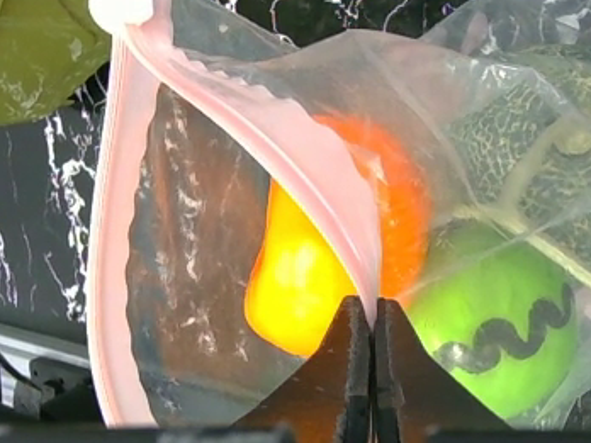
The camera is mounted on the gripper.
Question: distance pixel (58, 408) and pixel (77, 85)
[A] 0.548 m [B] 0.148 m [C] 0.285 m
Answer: C

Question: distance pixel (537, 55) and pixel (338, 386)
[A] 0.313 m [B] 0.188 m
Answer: A

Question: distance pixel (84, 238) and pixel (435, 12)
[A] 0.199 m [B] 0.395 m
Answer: B

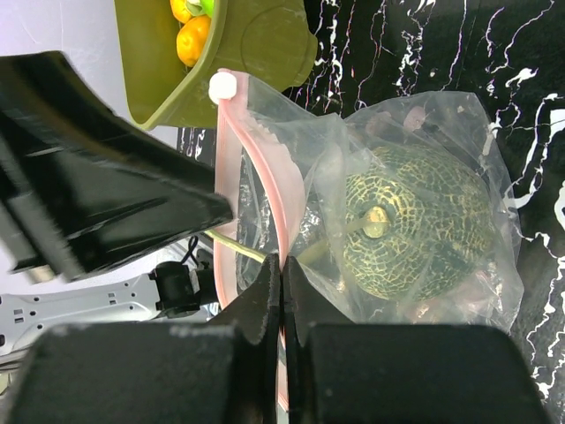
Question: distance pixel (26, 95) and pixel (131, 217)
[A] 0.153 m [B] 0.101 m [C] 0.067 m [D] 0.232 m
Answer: C

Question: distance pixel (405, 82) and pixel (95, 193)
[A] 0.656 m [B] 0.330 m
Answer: B

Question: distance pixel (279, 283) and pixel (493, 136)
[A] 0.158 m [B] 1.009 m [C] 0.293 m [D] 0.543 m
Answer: C

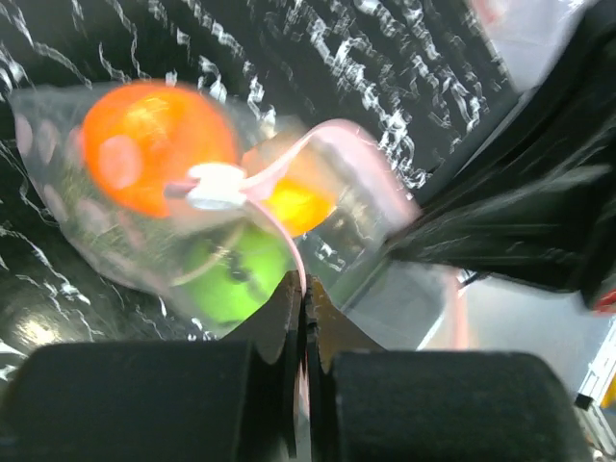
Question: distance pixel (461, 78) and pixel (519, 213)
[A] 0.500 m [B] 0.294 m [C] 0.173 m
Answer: A

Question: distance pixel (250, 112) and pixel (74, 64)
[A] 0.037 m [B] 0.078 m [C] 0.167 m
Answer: C

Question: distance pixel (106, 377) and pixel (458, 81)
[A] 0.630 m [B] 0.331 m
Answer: A

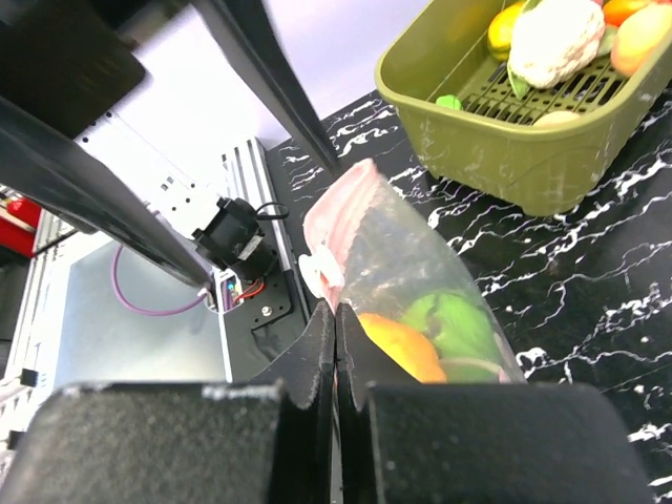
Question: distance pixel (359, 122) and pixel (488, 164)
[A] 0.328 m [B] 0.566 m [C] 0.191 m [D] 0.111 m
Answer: A

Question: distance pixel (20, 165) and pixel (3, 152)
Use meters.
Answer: 0.004 m

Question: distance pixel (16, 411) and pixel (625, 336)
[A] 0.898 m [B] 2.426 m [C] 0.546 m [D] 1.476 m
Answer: A

